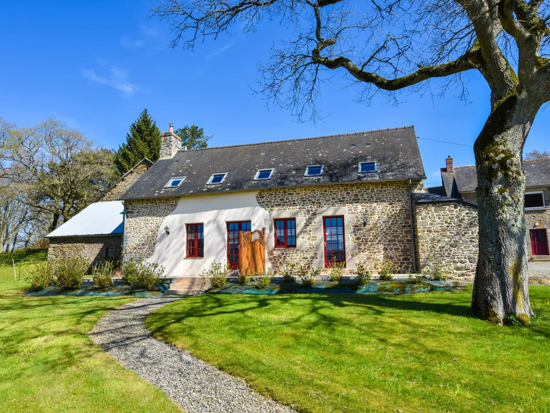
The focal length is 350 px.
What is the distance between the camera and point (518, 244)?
552 cm

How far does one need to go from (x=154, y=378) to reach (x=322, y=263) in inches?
336

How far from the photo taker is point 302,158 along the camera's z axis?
14.2 metres

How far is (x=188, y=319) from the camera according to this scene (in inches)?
267

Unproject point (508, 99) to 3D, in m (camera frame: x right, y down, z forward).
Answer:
(3.82, -1.76, 5.80)

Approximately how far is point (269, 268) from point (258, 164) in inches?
176

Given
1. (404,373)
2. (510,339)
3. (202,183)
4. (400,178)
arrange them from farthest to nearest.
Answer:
(202,183)
(400,178)
(510,339)
(404,373)

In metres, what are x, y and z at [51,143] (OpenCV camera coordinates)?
(-15.58, -4.36, 24.35)

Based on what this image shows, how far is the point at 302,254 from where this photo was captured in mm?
12370

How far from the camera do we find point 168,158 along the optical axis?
56.5 ft

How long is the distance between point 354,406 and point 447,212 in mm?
9134

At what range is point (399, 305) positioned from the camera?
7.12m

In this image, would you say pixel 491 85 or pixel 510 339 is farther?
pixel 491 85

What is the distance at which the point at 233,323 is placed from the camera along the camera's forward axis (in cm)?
632

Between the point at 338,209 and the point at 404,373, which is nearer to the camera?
the point at 404,373

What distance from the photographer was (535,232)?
733 inches

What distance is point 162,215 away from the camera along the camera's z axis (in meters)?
13.9

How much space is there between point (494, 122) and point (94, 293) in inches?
429

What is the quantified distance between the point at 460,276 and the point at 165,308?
8.51 metres

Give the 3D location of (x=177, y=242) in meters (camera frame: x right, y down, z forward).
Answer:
(-3.78, 1.40, 13.55)

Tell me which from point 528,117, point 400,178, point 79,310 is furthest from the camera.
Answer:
point 400,178

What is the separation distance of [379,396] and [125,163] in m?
29.9

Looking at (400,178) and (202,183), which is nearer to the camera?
(400,178)
